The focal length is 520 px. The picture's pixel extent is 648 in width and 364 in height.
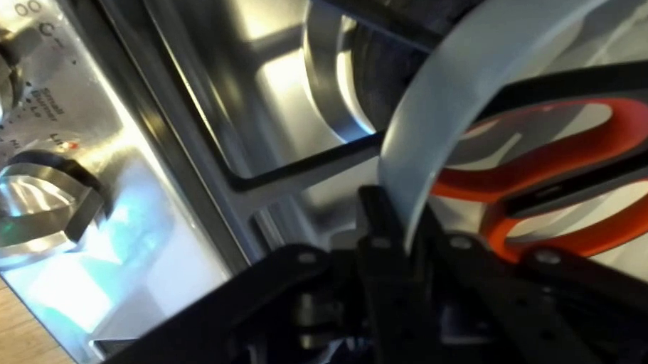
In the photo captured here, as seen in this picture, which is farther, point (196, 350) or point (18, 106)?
point (18, 106)

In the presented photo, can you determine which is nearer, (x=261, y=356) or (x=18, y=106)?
(x=261, y=356)

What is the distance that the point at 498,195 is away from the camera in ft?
0.594

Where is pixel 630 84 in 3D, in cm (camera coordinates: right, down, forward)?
(8.2, -2.6, 14.5)

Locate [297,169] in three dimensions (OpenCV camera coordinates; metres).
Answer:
(-0.011, -0.005, 0.223)

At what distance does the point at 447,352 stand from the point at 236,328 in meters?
0.037

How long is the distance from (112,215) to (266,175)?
77 millimetres

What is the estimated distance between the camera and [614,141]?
16.8 cm

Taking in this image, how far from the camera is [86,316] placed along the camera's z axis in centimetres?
29.8

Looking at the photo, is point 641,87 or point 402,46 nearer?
point 641,87

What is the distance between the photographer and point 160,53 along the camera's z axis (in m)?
0.180

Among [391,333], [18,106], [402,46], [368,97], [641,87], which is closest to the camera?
[391,333]

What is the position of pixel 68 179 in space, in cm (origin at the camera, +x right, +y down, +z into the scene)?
(-10.7, -0.1, 21.3)

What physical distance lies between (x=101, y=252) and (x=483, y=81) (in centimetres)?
20.7

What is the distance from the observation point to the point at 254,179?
0.224 metres

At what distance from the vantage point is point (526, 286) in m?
0.105

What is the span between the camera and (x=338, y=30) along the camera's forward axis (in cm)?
25.7

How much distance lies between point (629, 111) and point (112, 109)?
17.5cm

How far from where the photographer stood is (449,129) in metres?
0.130

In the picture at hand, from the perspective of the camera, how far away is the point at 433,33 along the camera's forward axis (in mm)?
204

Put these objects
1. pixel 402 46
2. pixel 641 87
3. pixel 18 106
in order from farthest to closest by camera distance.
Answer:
pixel 402 46 → pixel 18 106 → pixel 641 87

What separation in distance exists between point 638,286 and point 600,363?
0.040 metres

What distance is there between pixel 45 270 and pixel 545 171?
9.74 inches
